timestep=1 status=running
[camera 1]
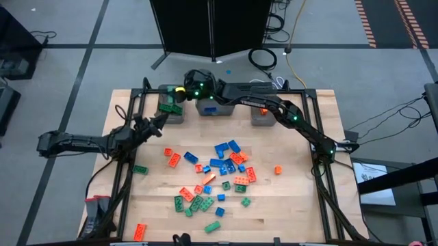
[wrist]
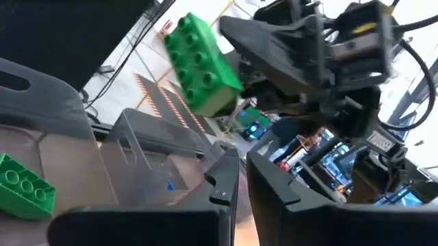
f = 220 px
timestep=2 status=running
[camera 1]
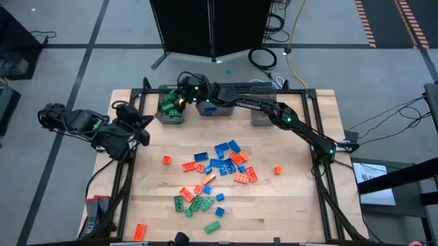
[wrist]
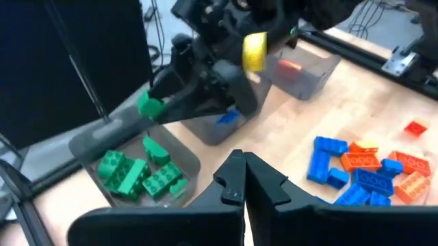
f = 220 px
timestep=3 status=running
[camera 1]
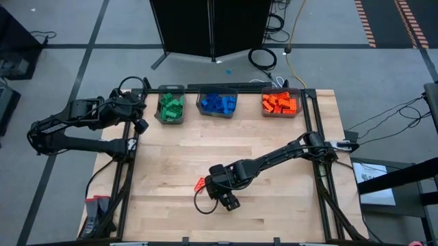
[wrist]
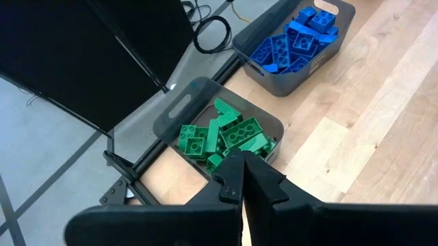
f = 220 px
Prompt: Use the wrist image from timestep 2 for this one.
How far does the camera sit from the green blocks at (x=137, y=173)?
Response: 37.7 cm.

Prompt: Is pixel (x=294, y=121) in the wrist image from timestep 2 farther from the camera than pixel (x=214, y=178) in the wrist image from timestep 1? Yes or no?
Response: Yes.

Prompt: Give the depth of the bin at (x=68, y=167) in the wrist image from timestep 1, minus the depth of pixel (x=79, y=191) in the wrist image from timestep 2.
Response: -13.3 cm.

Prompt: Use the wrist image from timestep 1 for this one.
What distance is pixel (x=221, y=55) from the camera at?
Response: 14.6 cm.

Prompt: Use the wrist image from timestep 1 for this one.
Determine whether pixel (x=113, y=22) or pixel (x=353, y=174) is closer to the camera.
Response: Pixel (x=353, y=174).

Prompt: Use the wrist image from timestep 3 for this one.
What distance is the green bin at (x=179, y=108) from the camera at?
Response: 42.3 cm.

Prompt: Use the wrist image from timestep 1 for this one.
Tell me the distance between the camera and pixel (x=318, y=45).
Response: 16.0 cm.

